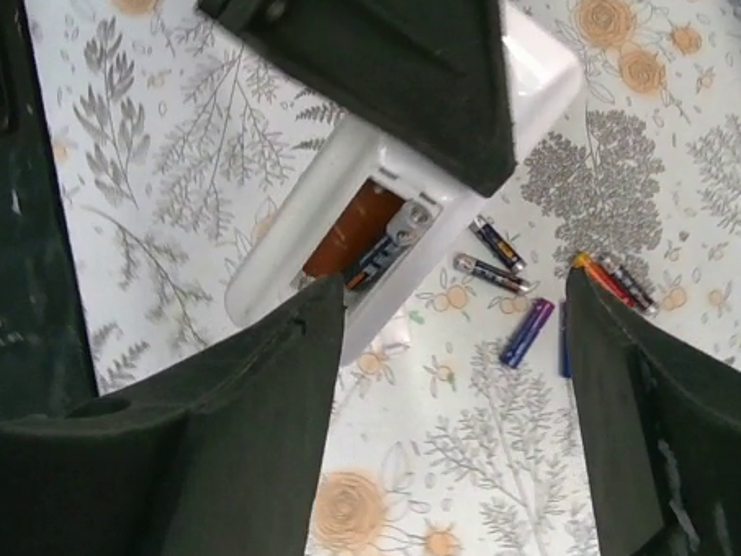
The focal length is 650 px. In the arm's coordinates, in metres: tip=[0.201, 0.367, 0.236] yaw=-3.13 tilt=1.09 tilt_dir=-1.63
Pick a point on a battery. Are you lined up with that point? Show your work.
Battery: at (406, 226)
Where the gripper would land, going straight down: (405, 320)
Gap right in the image ≈ -0.010 m
Gap up in the image ≈ 0.020 m
Image right, in the arm's axes = (cos(yaw), sin(yaw)) = (cos(-3.13), sin(-3.13)) = (-1.000, -0.012)
Image up, in the arm's axes = (-sin(yaw), cos(yaw)) = (0.012, -1.000)
Move = gap right × image right + gap up × image up = -0.010 × (-1.000, -0.012) + 0.020 × (0.012, -1.000) = (0.010, -0.020) m
New position = tip + move = (0.201, 0.367) + (0.010, -0.020) = (0.211, 0.347) m
Length of the move = √(0.010² + (-0.020)²) = 0.022 m
Lined up (within 0.02 m)? 0.022 ≥ 0.02, so no
